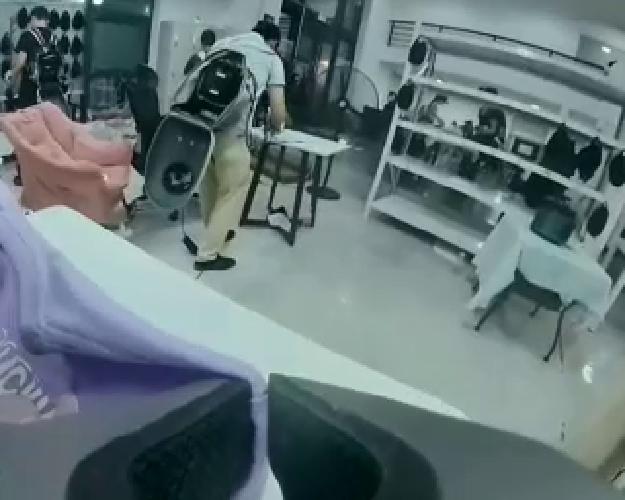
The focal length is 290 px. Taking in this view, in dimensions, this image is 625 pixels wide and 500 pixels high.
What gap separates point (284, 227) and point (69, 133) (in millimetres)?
1714

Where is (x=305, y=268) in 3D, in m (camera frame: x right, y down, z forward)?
(-0.044, 0.125, 1.985)

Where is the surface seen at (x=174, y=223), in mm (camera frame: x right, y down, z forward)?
(-1023, -194, 2037)

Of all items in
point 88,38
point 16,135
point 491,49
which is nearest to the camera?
point 16,135

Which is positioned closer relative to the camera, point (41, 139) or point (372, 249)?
point (41, 139)

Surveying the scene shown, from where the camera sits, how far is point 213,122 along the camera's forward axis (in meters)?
1.31

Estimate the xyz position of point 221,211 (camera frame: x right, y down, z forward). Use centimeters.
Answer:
(-52.5, -22.2, 164.8)

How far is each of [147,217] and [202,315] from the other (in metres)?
2.01

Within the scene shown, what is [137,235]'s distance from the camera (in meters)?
1.78

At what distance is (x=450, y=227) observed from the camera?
114.15 inches

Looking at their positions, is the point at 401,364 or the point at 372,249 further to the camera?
the point at 372,249

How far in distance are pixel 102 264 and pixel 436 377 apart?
154.9 cm

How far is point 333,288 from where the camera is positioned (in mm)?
1880

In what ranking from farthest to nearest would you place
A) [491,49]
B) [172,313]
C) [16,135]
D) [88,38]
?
[88,38] → [491,49] → [16,135] → [172,313]

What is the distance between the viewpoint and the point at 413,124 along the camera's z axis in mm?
2583

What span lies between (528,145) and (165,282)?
2.89m

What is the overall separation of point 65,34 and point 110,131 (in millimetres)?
1530

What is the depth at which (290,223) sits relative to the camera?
2.35 meters

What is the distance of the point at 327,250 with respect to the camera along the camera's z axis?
2.26 metres

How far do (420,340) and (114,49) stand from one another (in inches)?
190.58

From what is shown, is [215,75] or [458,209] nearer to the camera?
[215,75]

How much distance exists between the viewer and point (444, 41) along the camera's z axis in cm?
221.2

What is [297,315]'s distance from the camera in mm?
1591
